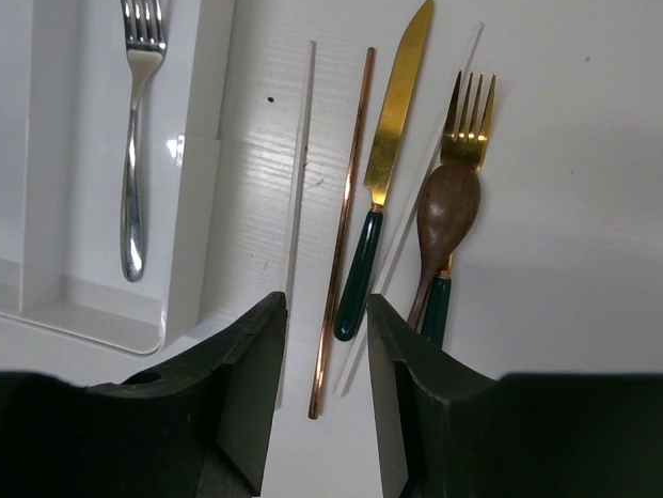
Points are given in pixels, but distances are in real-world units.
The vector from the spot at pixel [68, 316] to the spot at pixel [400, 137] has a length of 9.5 inches.
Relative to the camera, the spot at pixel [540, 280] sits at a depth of 9.2 inches.
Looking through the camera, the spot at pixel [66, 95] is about 10.5 inches away.
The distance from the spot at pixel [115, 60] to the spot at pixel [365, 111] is 6.3 inches.
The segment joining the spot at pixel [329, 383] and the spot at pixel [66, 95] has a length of 9.8 inches.
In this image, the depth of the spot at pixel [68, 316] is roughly 10.9 inches.
